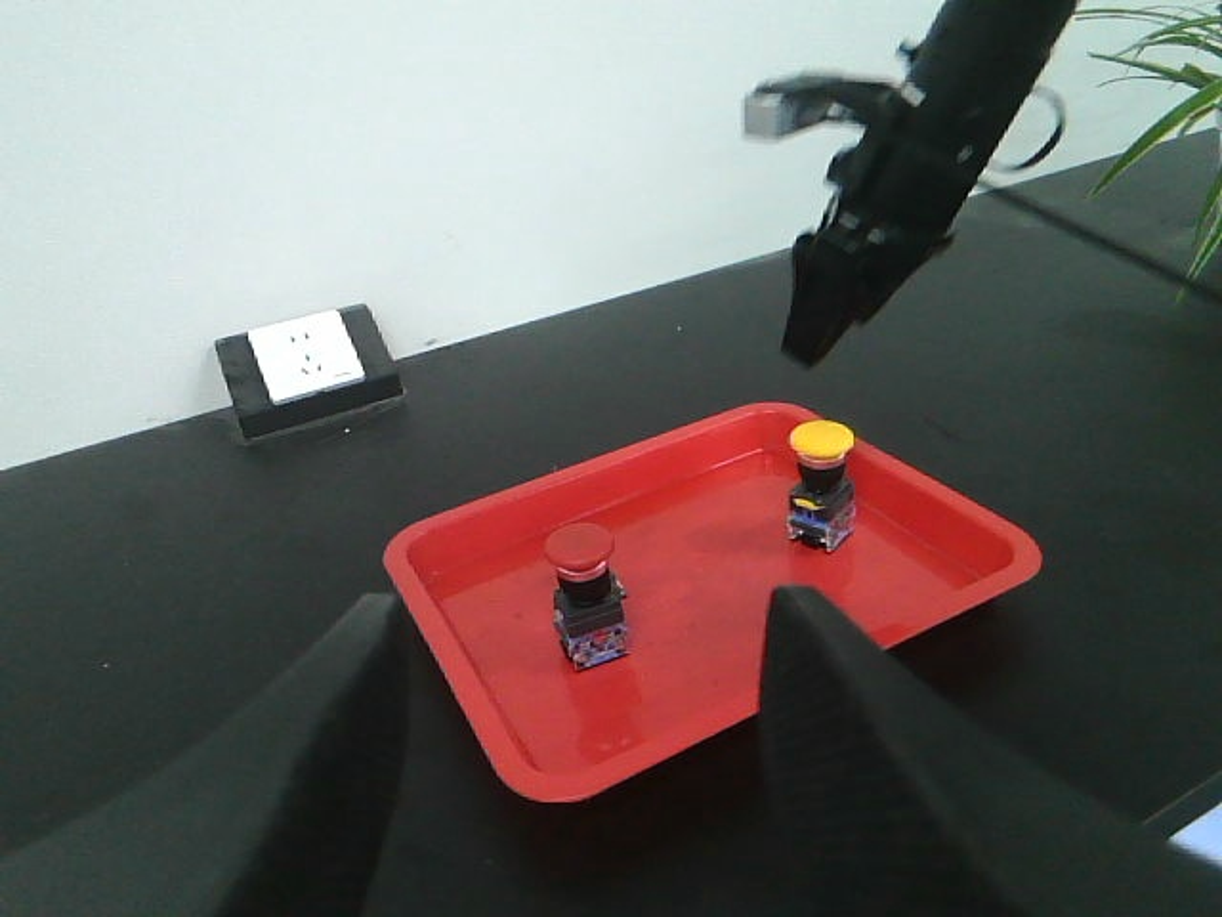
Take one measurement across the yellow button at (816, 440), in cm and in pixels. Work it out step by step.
Real span ≈ 3.8 cm
Endpoints: (789, 440), (852, 440)
Span in pixels = 852 − 789 = 63 px
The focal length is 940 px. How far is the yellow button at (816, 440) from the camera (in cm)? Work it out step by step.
Depth = focal length × real span ÷ span in pixels = 940 × 3.8 ÷ 63 = 56.7 cm
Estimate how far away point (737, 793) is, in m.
0.450
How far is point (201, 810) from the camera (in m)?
0.071
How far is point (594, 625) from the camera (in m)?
0.522
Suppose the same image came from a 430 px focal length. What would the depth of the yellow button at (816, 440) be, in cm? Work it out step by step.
Depth = focal length × real span ÷ span in pixels = 430 × 3.8 ÷ 63 = 25.9 cm
